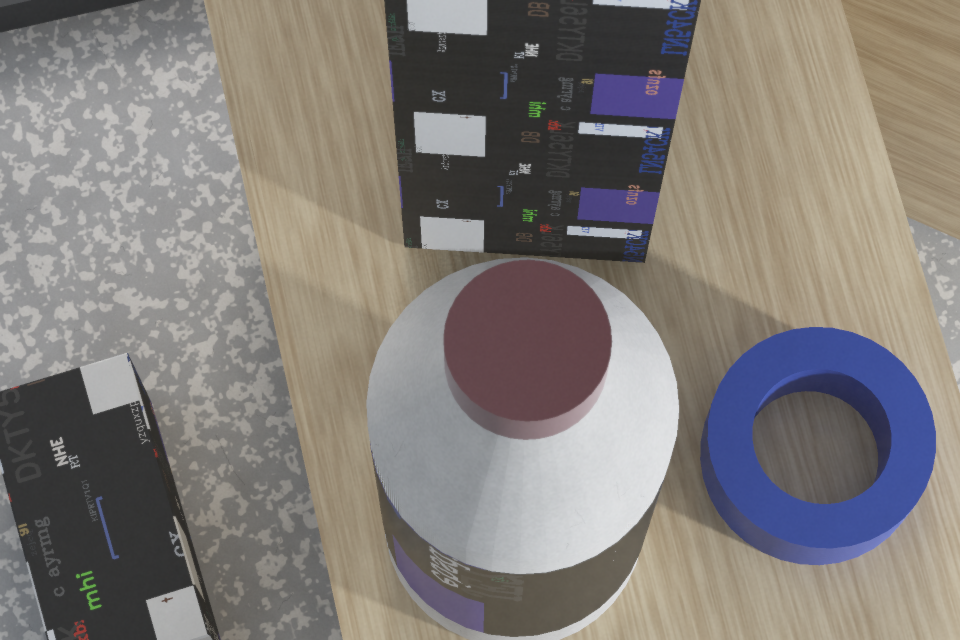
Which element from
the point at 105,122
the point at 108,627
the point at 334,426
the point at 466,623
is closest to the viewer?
the point at 466,623

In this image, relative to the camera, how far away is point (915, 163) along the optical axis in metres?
0.992

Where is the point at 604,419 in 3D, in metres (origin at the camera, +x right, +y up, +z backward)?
(0.023, -0.018, -0.446)

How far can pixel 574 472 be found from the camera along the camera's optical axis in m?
0.448

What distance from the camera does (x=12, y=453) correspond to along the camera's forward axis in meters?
0.938

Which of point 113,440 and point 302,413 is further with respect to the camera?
point 113,440

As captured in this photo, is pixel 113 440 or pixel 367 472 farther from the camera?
pixel 113 440

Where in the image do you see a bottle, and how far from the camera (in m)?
(519, 446), 0.441 m

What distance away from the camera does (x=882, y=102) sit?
3.130ft

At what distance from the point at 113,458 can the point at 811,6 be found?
0.423m

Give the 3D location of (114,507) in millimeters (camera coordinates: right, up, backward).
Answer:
(-141, -73, -932)

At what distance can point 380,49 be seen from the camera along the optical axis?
1.974 ft

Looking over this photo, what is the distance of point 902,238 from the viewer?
58.7cm

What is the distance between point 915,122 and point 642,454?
1.735ft

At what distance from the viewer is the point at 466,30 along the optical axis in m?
0.460

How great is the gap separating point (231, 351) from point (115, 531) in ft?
0.414

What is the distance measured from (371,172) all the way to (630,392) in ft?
0.518

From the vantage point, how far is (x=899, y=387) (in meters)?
0.556
